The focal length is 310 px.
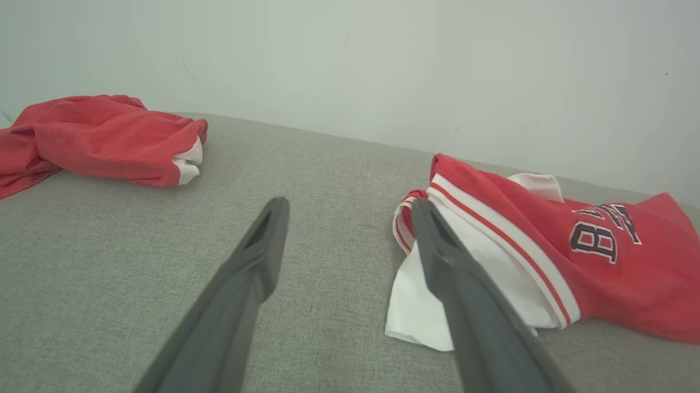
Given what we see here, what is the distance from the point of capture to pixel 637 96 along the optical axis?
2.081 feet

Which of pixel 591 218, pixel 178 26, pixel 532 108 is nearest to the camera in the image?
pixel 591 218

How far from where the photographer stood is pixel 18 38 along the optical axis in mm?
569

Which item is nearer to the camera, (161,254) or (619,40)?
(161,254)

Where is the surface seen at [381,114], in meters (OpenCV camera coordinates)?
(0.067, -0.176, 0.654)

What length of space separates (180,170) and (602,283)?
1.145ft

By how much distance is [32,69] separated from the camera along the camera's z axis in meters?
0.603

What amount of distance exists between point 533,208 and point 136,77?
0.746 meters

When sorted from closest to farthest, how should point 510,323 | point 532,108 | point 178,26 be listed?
point 510,323 → point 178,26 → point 532,108

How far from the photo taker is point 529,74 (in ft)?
2.007

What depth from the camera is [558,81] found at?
619 millimetres

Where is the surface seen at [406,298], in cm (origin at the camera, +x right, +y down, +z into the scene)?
(4.0, 7.3, 22.7)

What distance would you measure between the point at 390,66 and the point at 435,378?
1.798 feet

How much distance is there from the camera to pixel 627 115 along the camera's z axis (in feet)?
2.150

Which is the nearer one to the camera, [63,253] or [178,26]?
[63,253]

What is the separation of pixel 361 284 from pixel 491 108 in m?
0.559

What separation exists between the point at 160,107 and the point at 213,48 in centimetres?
18.6

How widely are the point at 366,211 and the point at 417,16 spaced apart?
0.441 meters

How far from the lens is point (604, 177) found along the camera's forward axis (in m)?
0.735

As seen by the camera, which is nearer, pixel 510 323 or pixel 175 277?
pixel 510 323

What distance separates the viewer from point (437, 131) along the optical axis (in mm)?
675

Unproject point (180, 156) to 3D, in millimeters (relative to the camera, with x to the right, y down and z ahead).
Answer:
(-151, -36, 267)

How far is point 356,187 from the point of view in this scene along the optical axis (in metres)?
0.344
